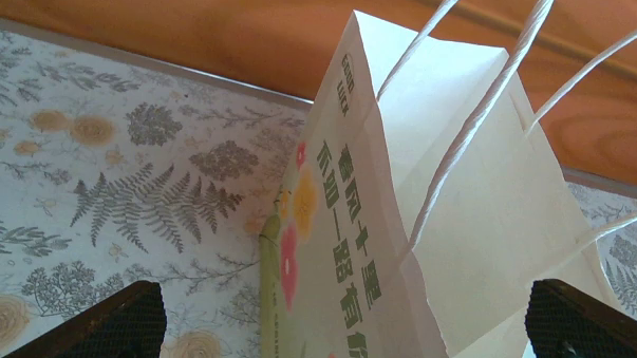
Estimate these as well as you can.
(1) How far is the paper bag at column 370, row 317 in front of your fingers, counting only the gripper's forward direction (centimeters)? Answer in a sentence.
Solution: Along the tool axis, the paper bag at column 370, row 317 sits beyond the tool tip by 5.6 cm.
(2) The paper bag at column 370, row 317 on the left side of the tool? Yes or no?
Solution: No
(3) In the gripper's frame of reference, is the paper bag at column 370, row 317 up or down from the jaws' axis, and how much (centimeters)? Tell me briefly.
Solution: Go 6.6 cm down.
